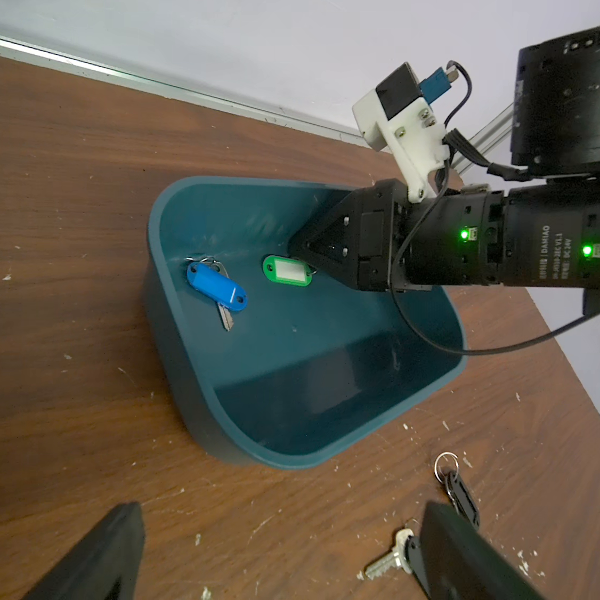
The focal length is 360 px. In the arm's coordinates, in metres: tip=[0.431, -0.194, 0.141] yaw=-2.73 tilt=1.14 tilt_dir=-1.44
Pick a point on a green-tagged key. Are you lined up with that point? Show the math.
Green-tagged key: at (283, 270)
Where the gripper would land if it went straight down: (151, 537)
Error right in the picture ≈ 0.074 m
Error up in the picture ≈ 0.183 m
Picture right, in the arm's axes = (cos(yaw), sin(yaw)) = (cos(-2.73), sin(-2.73)) = (-0.916, -0.400)
Picture up, in the arm's axes = (-sin(yaw), cos(yaw)) = (0.400, -0.916)
Move = error right · picture right + error up · picture up = 0.074 · (-0.916, -0.400) + 0.183 · (0.400, -0.916) = (0.005, -0.197) m
Goal = tip + move = (0.431, -0.194) + (0.005, -0.197) = (0.436, -0.391) m
Length of the move = √(0.005² + (-0.197)²) = 0.197 m
Lined up (within 0.02 m)? 0.197 ≥ 0.02, so no
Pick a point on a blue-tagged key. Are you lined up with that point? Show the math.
Blue-tagged key: at (205, 278)
Where the gripper would land if it went straight down: (151, 537)
Error right in the picture ≈ 0.007 m
Error up in the picture ≈ 0.148 m
Picture right, in the arm's axes = (cos(yaw), sin(yaw)) = (cos(-2.73), sin(-2.73)) = (-0.916, -0.400)
Picture up, in the arm's axes = (-sin(yaw), cos(yaw)) = (0.400, -0.916)
Move = error right · picture right + error up · picture up = 0.007 · (-0.916, -0.400) + 0.148 · (0.400, -0.916) = (0.053, -0.138) m
Goal = tip + move = (0.431, -0.194) + (0.053, -0.138) = (0.484, -0.332) m
Length of the move = √(0.053² + (-0.138)²) = 0.148 m
Lined up (within 0.02 m)? 0.148 ≥ 0.02, so no
